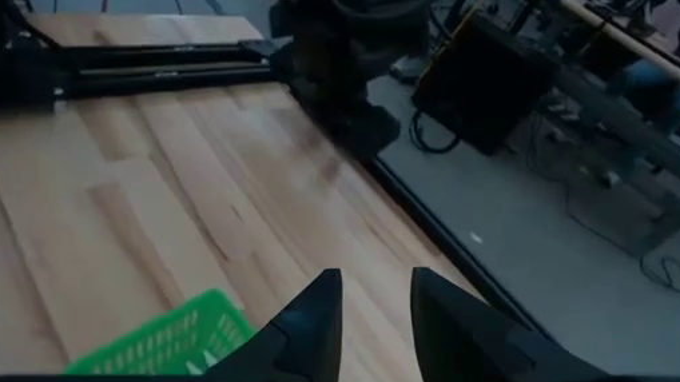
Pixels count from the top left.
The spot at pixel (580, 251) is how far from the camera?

2140 mm

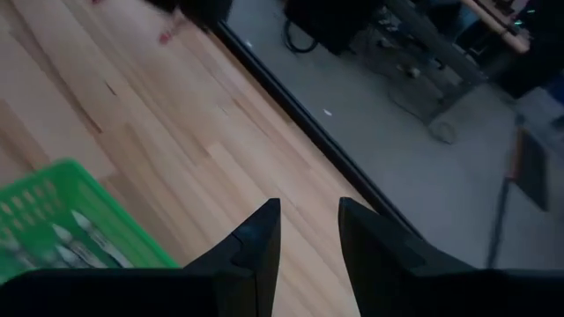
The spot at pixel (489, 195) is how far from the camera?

2278 mm

